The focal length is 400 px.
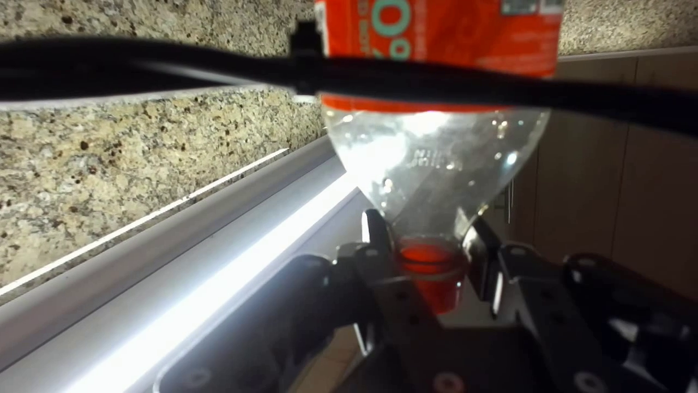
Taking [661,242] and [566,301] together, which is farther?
[661,242]

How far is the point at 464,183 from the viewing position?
121 mm

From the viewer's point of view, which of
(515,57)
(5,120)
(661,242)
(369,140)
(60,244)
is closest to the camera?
(515,57)

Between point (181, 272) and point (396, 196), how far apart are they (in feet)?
1.188

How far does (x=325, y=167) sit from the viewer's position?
0.698 metres

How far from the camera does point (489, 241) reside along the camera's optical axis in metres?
0.142

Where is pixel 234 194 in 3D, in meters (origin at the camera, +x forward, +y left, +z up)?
(0.552, 0.161, 0.004)

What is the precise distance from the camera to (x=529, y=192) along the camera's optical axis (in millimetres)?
1746

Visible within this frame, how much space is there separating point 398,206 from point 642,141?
176.2 cm

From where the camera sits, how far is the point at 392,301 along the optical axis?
0.096 m

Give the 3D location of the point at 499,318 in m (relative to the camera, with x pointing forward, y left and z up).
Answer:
(0.125, -0.046, -0.038)

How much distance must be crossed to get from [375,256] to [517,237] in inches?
73.69

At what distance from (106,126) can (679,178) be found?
183.0 centimetres

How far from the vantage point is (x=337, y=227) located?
507 millimetres

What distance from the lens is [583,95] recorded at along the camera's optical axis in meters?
0.085

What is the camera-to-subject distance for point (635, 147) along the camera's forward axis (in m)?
1.524

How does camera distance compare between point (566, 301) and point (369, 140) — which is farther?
point (369, 140)

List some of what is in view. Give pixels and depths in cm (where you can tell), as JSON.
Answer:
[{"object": "orange label", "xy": [469, 32], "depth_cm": 9.1}, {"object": "dark cable", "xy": [415, 82]}]
